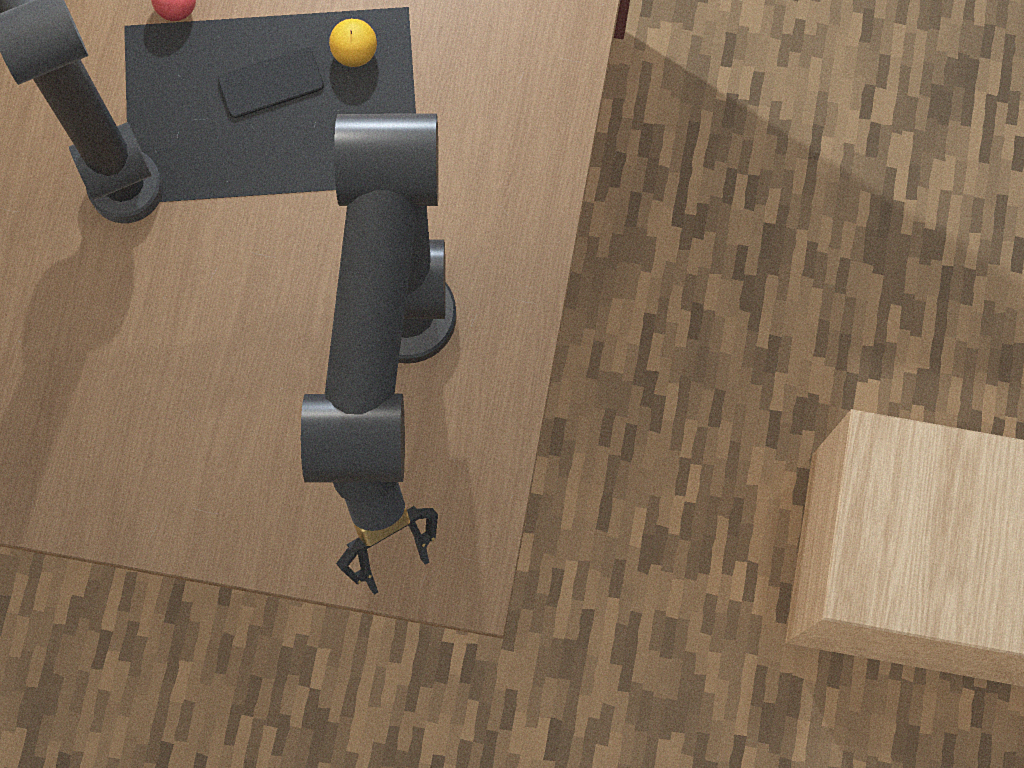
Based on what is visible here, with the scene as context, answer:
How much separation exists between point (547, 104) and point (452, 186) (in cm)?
19.3

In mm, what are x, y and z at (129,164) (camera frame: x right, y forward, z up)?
(-535, 2469, 307)

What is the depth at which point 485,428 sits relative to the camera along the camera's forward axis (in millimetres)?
2531

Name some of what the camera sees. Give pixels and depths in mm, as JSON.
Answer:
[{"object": "phone", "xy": [270, 82], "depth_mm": 2648}]

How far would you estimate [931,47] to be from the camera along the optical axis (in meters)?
3.627

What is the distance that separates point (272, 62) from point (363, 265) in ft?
2.323

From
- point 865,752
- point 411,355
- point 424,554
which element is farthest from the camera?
point 865,752

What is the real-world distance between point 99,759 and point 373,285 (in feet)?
5.123

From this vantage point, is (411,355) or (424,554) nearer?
(424,554)

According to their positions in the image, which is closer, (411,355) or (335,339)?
(335,339)

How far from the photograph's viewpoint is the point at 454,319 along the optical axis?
8.325ft

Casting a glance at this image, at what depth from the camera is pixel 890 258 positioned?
138.38 inches

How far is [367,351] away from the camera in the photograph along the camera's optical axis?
2077mm

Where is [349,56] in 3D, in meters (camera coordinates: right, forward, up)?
(-0.241, 2.614, 0.485)

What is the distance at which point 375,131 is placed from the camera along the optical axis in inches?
80.54

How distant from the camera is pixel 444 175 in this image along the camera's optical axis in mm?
2625

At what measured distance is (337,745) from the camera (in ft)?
10.736

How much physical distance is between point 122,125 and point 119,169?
2.73 inches
